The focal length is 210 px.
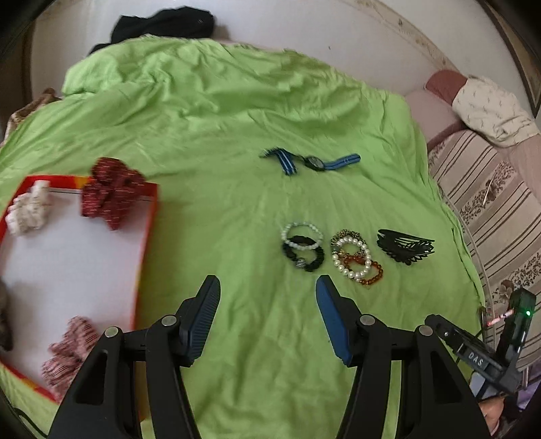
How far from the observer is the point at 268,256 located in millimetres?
239

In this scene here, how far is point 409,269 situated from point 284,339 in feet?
0.838

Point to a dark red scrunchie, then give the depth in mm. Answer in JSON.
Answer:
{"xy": [112, 192], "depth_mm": 176}

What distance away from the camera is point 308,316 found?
0.211 metres

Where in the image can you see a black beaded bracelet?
[303,256]

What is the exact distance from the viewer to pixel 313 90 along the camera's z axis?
0.406 meters

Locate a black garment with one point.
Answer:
(162, 24)

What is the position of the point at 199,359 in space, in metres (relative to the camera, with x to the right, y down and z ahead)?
(-0.062, 0.120, 0.150)

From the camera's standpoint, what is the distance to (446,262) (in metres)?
0.336

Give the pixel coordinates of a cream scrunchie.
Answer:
(28,209)

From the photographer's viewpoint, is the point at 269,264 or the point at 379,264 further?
the point at 379,264

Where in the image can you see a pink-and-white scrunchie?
(68, 351)

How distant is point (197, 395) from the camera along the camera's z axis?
0.408ft

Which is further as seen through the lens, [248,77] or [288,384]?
[248,77]

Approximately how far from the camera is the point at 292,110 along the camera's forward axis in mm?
418

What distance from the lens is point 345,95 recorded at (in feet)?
1.405

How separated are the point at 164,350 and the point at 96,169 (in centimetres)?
23.1

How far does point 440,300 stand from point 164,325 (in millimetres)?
426

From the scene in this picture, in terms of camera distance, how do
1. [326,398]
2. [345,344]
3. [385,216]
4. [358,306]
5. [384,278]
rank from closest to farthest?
[345,344]
[326,398]
[358,306]
[384,278]
[385,216]

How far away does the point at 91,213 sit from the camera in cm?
16.4

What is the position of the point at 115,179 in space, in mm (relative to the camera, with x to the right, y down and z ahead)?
(-170, -51, 179)

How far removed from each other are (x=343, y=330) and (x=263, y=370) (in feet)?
0.439

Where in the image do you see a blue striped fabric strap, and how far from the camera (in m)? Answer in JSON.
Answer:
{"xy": [312, 162], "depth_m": 0.404}
